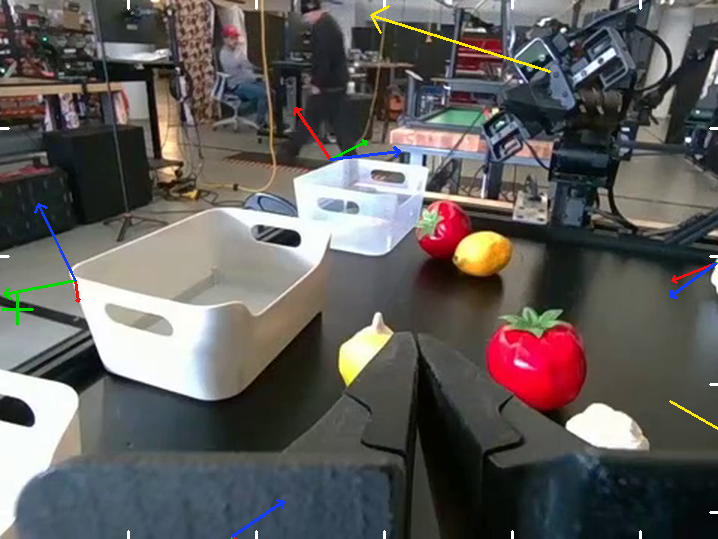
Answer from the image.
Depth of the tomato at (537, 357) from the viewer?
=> 0.32 m
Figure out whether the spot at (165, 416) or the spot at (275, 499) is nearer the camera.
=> the spot at (275, 499)
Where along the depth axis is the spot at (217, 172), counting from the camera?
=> 4.04 m
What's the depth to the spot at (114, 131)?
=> 3.14 m
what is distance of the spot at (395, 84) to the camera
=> 4.23 m
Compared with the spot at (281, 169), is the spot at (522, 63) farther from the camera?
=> nope
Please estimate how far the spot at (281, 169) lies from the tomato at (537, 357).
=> 4.03 m
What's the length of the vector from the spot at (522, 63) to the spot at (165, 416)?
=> 0.52 m
